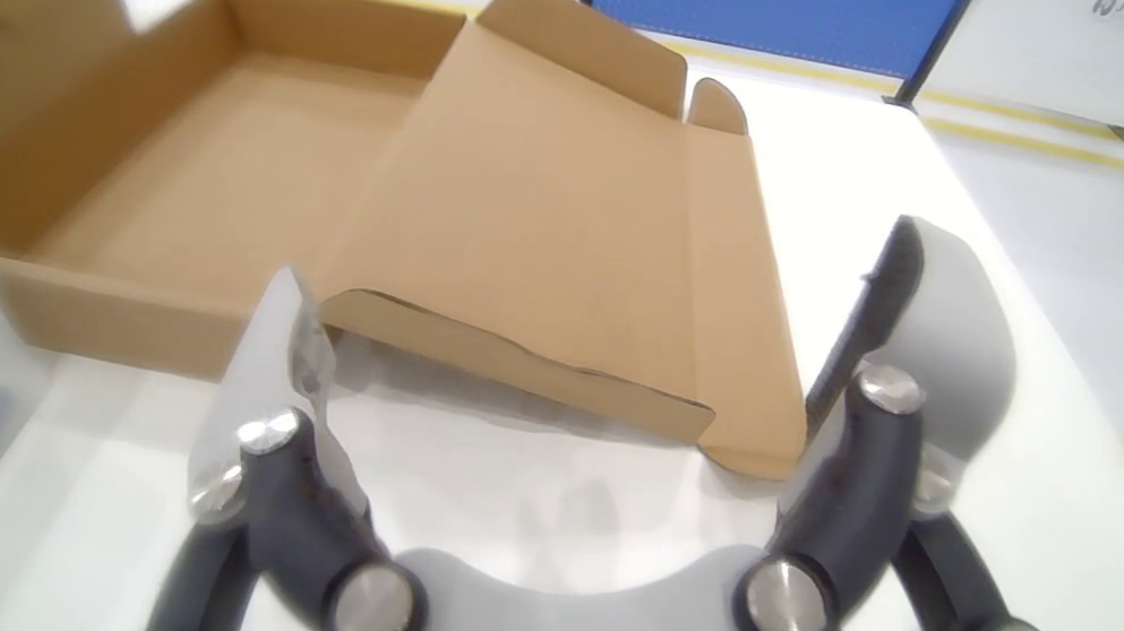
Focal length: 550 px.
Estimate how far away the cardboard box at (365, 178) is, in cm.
35.4
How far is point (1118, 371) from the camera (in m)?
1.583
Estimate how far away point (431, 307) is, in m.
0.266
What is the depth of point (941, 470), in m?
0.079
